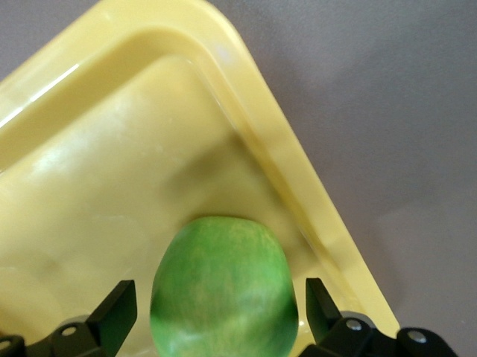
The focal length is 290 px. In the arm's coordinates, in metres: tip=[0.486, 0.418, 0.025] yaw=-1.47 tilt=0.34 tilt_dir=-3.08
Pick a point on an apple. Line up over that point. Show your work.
Apple: pixel (222, 301)
Where the gripper would land: (223, 251)
Error right in the picture ≈ 0.004 m
Error up in the picture ≈ 0.025 m (as if seen from straight overhead; perspective puts the point's pixel below the landing spot)
Picture right, in the arm's axes = (cos(yaw), sin(yaw)) = (cos(-1.47), sin(-1.47)) = (0.101, -0.995)
Picture up, in the arm's axes = (-sin(yaw), cos(yaw)) = (0.995, 0.101)
Move = error right * picture right + error up * picture up = 0.004 * (0.101, -0.995) + 0.025 * (0.995, 0.101) = (0.025, -0.001) m
New position = tip + move = (0.486, 0.418) + (0.025, -0.001) = (0.511, 0.417) m
Distance to move = sqrt(0.025^2 + (-0.001)^2) = 0.025 m
Lined up already (within 0.02 m)? 0.025 >= 0.02, so no
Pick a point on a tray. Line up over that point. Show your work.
Tray: pixel (144, 126)
Where the gripper would land: (223, 251)
Error right in the picture ≈ -0.038 m
Error up in the picture ≈ 0.086 m
Picture right, in the arm's axes = (cos(yaw), sin(yaw)) = (cos(-1.47), sin(-1.47)) = (0.101, -0.995)
Picture up, in the arm's axes = (-sin(yaw), cos(yaw)) = (0.995, 0.101)
Move = error right * picture right + error up * picture up = -0.038 * (0.101, -0.995) + 0.086 * (0.995, 0.101) = (0.082, 0.046) m
New position = tip + move = (0.486, 0.418) + (0.082, 0.046) = (0.568, 0.464) m
Distance to move = sqrt(0.082^2 + 0.046^2) = 0.094 m
Lined up already (within 0.02 m)? 0.094 >= 0.02, so no
